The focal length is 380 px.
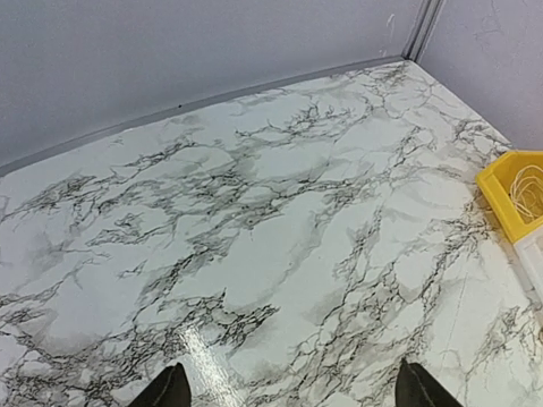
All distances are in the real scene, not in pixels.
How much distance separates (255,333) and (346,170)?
10.22 inches

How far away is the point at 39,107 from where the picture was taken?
0.433 metres

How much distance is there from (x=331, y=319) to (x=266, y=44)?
427mm

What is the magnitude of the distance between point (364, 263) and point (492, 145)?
1.265 ft

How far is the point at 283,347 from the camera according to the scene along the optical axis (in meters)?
0.354

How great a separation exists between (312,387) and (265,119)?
1.235ft

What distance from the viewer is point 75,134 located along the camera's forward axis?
49.8 centimetres

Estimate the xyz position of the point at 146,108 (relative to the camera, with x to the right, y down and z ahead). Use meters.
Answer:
(-0.188, -0.141, 0.543)

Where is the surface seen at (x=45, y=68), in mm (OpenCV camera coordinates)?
(-284, -164, 402)

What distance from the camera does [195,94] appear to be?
0.578 m

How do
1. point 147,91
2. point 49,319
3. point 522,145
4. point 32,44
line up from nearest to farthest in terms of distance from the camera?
1. point 49,319
2. point 32,44
3. point 147,91
4. point 522,145

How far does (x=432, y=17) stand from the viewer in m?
0.709

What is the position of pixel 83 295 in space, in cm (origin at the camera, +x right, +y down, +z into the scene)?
(-19.4, 9.6, 35.7)

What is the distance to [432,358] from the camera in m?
0.358

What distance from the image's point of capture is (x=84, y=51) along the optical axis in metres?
0.418

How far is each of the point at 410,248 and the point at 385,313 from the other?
0.319ft

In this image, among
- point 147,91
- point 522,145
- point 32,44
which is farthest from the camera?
point 522,145

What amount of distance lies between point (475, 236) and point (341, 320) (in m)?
0.236

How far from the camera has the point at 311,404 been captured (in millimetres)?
321

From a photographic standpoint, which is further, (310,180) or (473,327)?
(310,180)

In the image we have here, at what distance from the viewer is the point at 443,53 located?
2.418ft

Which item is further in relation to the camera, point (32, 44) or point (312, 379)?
point (32, 44)

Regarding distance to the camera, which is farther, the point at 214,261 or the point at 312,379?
the point at 214,261
